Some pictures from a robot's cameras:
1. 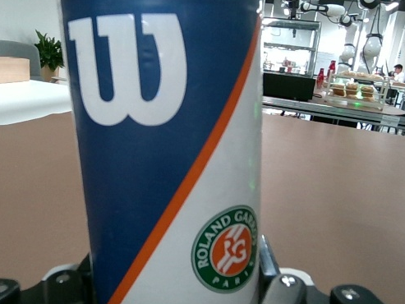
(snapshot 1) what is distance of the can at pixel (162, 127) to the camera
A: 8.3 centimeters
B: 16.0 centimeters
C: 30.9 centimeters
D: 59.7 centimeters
A: 8.3 centimeters
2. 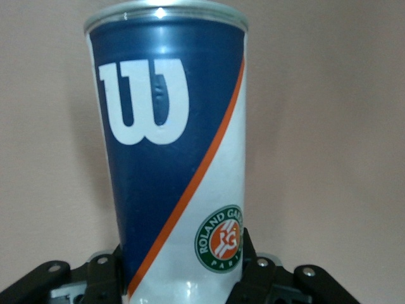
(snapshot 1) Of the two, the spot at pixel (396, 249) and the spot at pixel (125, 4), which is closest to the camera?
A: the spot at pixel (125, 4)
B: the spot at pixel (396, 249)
A: the spot at pixel (125, 4)
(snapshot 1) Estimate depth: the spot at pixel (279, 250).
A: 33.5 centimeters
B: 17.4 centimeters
A: 33.5 centimeters
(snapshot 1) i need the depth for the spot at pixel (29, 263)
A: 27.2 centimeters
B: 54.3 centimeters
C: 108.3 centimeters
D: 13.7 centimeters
A: 27.2 centimeters
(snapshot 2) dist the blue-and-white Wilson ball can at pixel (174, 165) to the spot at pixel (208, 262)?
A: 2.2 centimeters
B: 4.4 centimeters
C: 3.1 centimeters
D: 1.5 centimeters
B: 4.4 centimeters
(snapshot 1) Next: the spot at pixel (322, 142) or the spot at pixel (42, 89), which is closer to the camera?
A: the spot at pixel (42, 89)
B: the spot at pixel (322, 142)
B: the spot at pixel (322, 142)
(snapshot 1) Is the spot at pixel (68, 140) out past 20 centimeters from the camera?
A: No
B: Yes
B: Yes
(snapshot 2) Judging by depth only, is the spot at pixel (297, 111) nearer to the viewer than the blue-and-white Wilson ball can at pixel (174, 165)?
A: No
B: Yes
A: No
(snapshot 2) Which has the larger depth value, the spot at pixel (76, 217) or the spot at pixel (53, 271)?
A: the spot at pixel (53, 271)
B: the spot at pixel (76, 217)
B: the spot at pixel (76, 217)
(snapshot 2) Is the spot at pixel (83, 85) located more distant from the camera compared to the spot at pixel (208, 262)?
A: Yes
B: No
A: Yes
